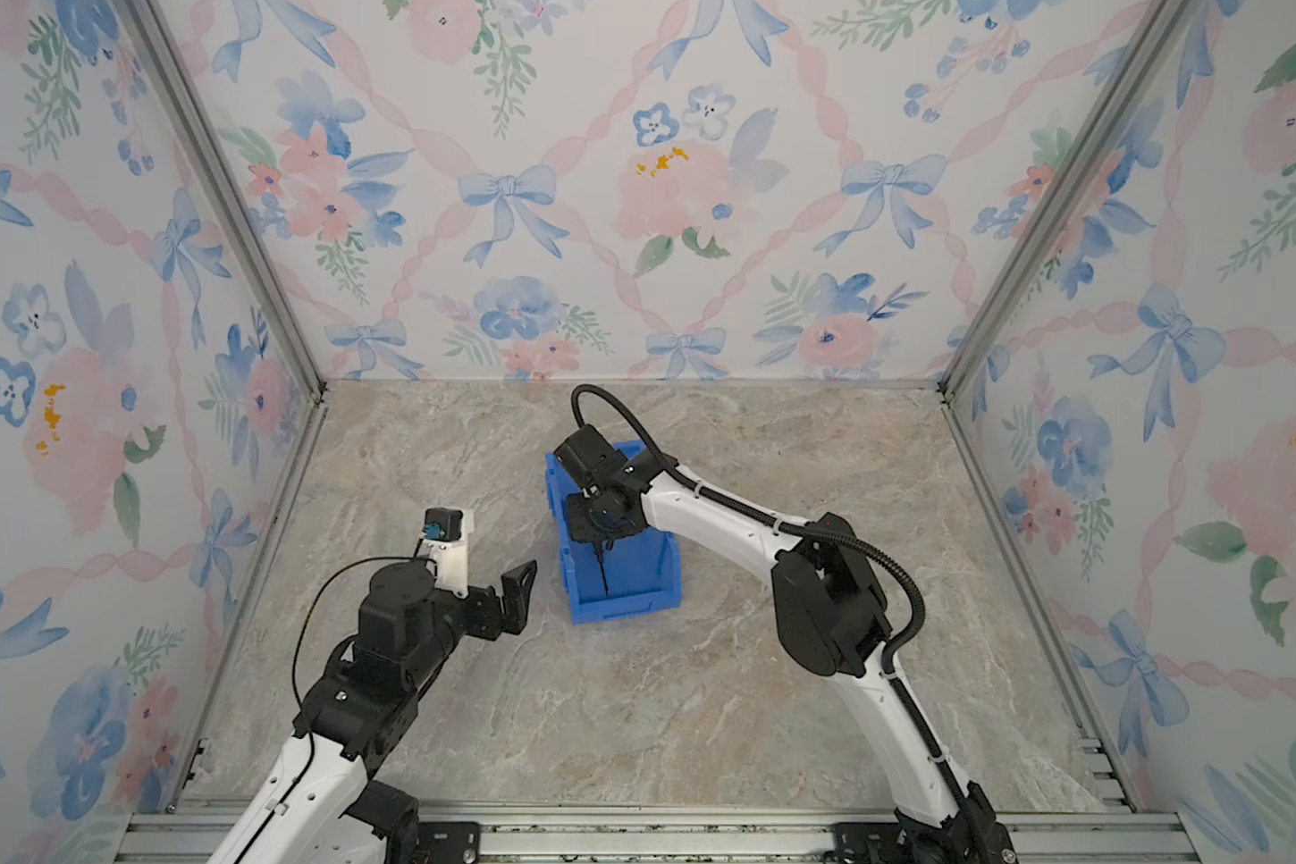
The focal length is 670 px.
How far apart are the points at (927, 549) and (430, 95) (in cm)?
96.0
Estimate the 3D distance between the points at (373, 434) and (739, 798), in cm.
79.7
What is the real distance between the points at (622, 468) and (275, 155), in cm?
66.9
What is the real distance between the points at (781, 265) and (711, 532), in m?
0.583
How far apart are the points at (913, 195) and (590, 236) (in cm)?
47.9
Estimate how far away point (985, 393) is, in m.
1.173
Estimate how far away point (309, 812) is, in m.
0.499
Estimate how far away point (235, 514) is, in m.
1.012
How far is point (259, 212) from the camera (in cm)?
99.3
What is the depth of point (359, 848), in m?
0.616
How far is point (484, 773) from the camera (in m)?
0.818
